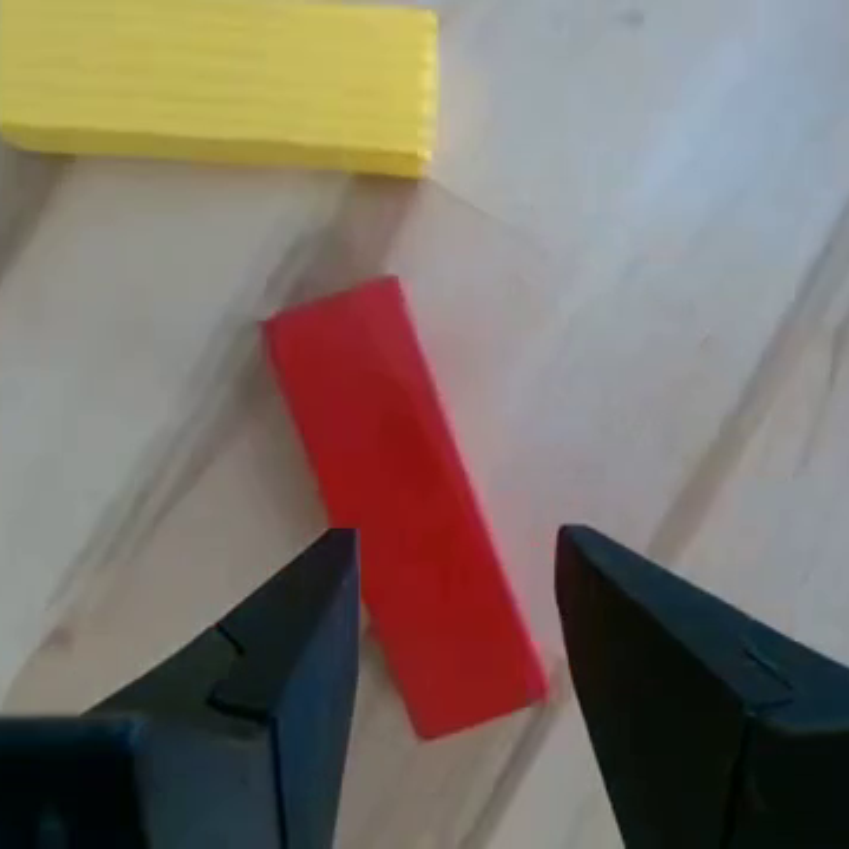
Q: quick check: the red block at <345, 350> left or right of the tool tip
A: left
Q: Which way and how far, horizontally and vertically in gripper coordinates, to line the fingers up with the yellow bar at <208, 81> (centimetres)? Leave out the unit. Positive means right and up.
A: -4, 7
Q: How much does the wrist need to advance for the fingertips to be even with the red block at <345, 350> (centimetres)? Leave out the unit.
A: 3
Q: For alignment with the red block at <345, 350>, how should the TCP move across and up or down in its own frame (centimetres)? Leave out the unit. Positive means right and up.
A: -2, 2
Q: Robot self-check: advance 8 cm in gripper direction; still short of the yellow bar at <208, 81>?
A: No.
